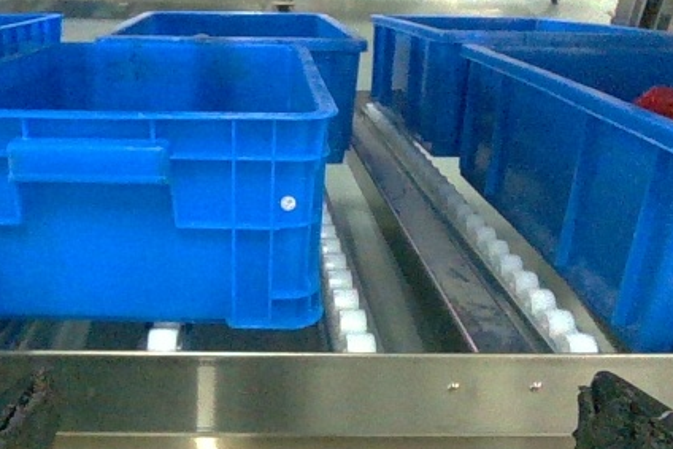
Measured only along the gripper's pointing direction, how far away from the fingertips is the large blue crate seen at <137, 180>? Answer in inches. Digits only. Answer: 11.7
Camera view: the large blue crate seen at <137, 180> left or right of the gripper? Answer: left
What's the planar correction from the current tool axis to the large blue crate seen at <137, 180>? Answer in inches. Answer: 3.5 to the left, then 3.6 down
